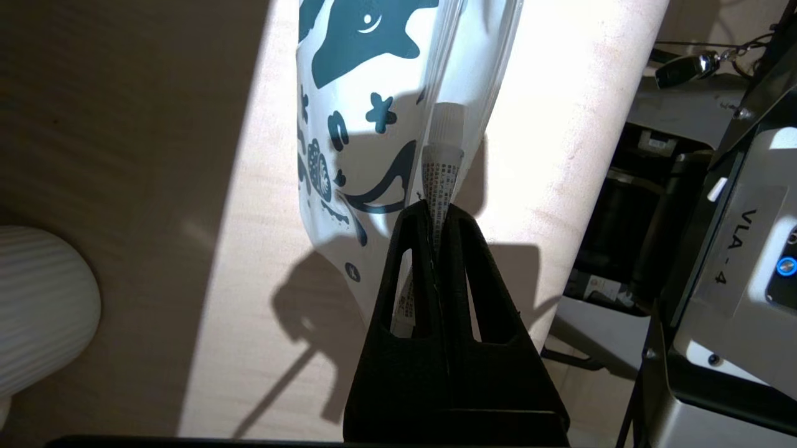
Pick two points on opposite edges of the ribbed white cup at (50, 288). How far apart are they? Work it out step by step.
True size ≈ 7.8 cm
Opposite edges: (50, 234), (50, 373)
Apparent size = 373 - 234 = 139 px
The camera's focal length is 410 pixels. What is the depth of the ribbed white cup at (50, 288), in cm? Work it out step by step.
Distance = focal length * true size / apparent size = 410 * 7.8 / 139 = 23.0 cm
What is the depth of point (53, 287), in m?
0.216
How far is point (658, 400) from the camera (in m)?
0.346
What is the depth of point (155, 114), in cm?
23.0
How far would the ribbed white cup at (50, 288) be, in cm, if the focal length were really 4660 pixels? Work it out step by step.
Distance = focal length * true size / apparent size = 4660 * 7.8 / 139 = 261.5 cm
